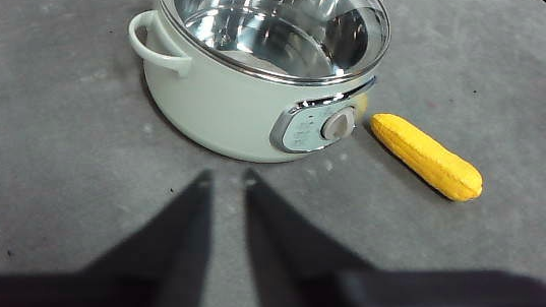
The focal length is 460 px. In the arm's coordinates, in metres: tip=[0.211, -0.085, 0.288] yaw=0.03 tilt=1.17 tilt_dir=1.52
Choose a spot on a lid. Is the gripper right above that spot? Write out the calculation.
Lid: at (231, 0)
Going straight down, the gripper lands: below the picture
Offset right in the picture ≈ 0.040 m
Offset up in the picture ≈ 0.390 m
Picture right, in the arm's axes = (cos(yaw), sin(yaw)) = (cos(0.03), sin(0.03)) = (1.000, 0.030)
Picture up, in the arm's axes = (-sin(yaw), cos(yaw)) = (-0.030, 1.000)
Move = offset right * picture right + offset up * picture up = 0.040 * (1.000, 0.030) + 0.390 * (-0.030, 1.000) = (0.028, 0.391) m
Target = tip + move = (0.211, -0.085) + (0.028, 0.391) = (0.239, 0.306) m
Distance to move = sqrt(0.028^2 + 0.391^2) = 0.392 m
Lined up (within 0.02 m)? 0.392 >= 0.02, so no
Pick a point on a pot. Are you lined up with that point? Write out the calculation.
Pot: at (209, 106)
Going straight down, the gripper lands: below the picture
Offset right in the picture ≈ 0.020 m
Offset up in the picture ≈ 0.218 m
Picture right, in the arm's axes = (cos(yaw), sin(yaw)) = (cos(0.03), sin(0.03)) = (1.000, 0.030)
Picture up, in the arm's axes = (-sin(yaw), cos(yaw)) = (-0.030, 1.000)
Move = offset right * picture right + offset up * picture up = 0.020 * (1.000, 0.030) + 0.218 * (-0.030, 1.000) = (0.013, 0.219) m
Target = tip + move = (0.211, -0.085) + (0.013, 0.219) = (0.224, 0.134) m
Distance to move = sqrt(0.013^2 + 0.219^2) = 0.219 m
Lined up (within 0.02 m)? 0.219 >= 0.02, so no
